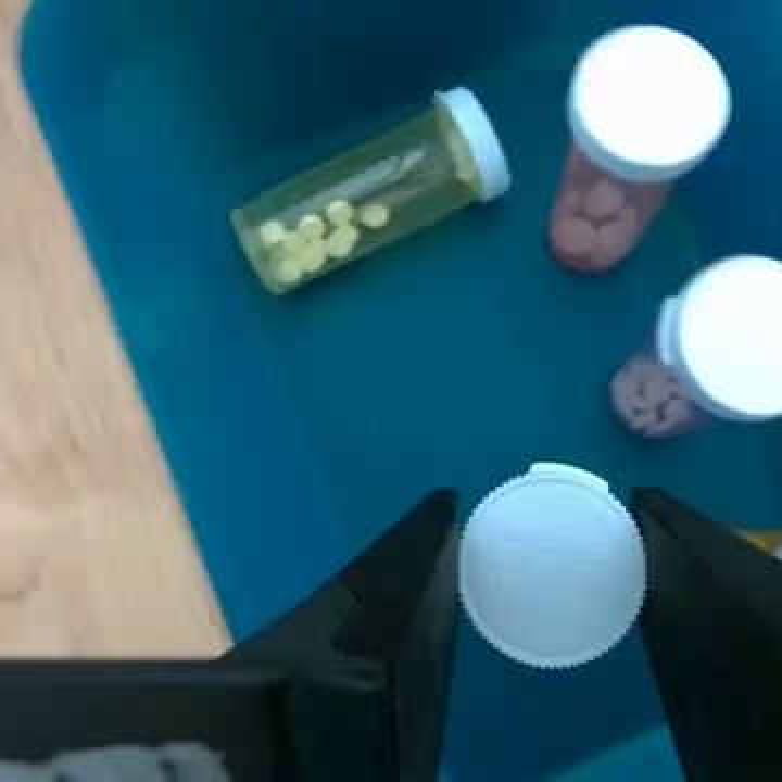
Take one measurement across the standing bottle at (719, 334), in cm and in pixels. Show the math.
Real size ≈ 2.5 cm
Edges: (707, 267), (734, 419)
Apparent size = √((734 − 707)² + (419 − 267)²) = 154 px
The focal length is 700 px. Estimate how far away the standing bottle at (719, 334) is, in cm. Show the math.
Distance from the camera = focal length × real size ÷ apparent size = 700 × 2.5 ÷ 154 = 11.4 cm
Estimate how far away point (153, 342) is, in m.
0.11
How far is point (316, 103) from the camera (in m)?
0.17
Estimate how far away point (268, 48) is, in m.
0.15
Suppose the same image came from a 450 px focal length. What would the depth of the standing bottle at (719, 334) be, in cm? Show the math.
Distance from the camera = focal length × real size ÷ apparent size = 450 × 2.5 ÷ 154 = 7.3 cm
